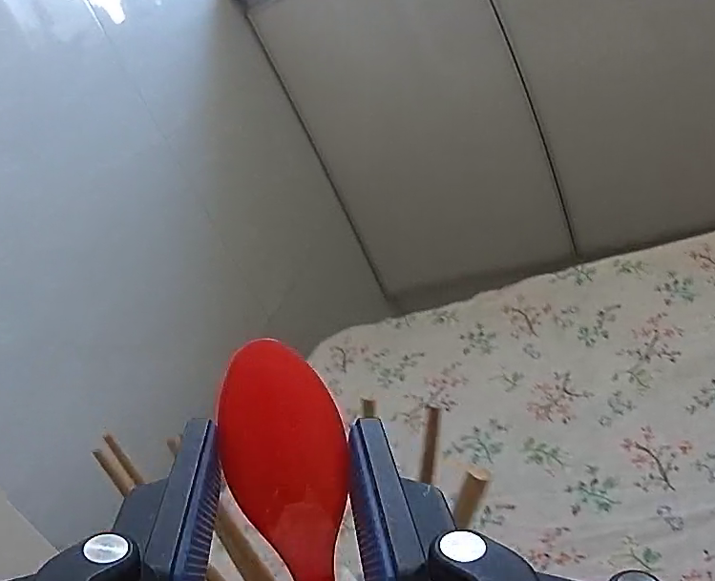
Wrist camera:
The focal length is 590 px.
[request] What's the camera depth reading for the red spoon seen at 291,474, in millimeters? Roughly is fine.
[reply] 116
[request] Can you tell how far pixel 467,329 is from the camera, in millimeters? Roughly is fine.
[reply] 592
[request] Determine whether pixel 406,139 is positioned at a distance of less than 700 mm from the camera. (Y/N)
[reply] N
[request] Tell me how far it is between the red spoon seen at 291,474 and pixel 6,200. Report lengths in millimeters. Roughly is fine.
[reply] 516
